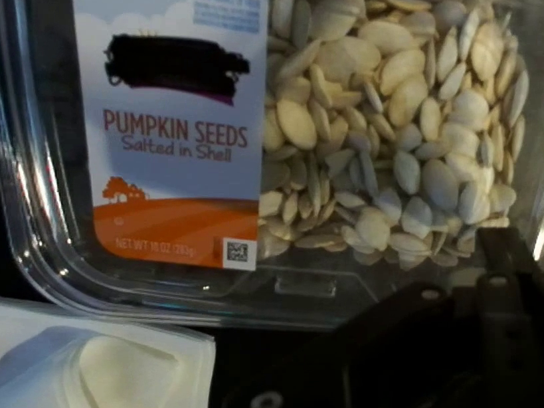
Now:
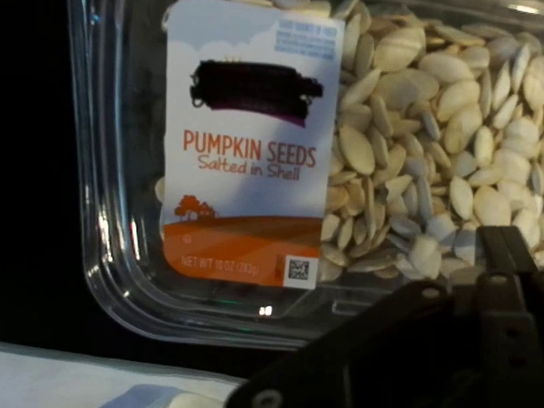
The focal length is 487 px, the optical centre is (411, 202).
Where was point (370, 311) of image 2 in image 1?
on the gripper
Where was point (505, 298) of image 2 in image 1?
on the gripper
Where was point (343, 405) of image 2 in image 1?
on the gripper
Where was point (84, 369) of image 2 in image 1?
out of view
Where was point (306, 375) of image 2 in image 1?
on the gripper
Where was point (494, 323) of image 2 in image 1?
on the gripper
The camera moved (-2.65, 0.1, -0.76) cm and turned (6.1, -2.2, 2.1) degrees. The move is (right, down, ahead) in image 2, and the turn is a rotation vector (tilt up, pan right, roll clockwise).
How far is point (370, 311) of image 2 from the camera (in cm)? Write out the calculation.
Match in image 1: it moves with the camera, so can't triangulate
Depth by eye ~ 11.4 cm
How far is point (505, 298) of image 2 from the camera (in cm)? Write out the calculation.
Match in image 1: it moves with the camera, so can't triangulate
Depth by eye ~ 12.0 cm
